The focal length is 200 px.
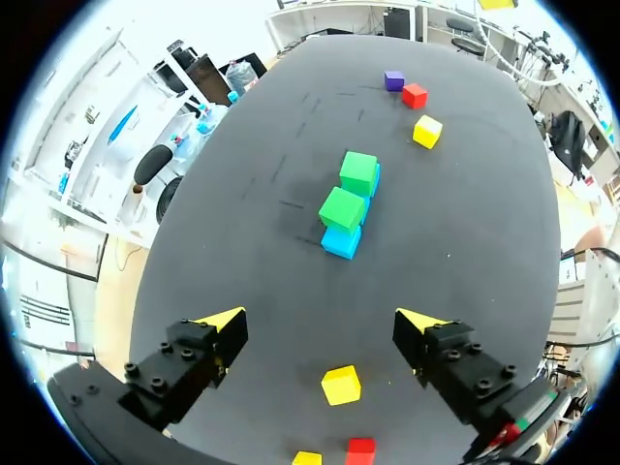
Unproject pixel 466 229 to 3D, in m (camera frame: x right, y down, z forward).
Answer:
(0.172, -0.009, 0.194)

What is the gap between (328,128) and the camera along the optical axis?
27.8cm

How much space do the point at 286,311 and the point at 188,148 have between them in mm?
1241

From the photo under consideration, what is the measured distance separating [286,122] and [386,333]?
1.112ft

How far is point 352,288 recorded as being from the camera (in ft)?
0.68

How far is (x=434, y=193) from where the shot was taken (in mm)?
215

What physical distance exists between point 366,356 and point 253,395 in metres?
0.15

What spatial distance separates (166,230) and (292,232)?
0.840ft

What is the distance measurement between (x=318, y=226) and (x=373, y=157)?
0.328 feet

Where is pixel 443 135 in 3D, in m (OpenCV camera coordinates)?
(0.184, -0.151, 0.235)

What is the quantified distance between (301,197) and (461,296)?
224 millimetres

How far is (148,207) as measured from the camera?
102.3cm

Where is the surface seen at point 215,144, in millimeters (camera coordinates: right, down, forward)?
(-202, -178, 331)

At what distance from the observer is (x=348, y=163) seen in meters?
0.18

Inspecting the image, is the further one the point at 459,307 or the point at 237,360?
the point at 237,360

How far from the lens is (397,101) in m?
0.27

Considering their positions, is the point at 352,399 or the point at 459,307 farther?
the point at 459,307

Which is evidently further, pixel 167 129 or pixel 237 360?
pixel 167 129

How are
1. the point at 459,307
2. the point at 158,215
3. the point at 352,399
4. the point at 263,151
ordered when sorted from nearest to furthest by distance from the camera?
the point at 352,399 < the point at 459,307 < the point at 263,151 < the point at 158,215

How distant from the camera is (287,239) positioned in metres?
0.24

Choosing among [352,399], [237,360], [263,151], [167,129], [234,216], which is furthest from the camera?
[167,129]

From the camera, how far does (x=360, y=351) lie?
0.18 m

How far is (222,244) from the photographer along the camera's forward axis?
25.8 cm
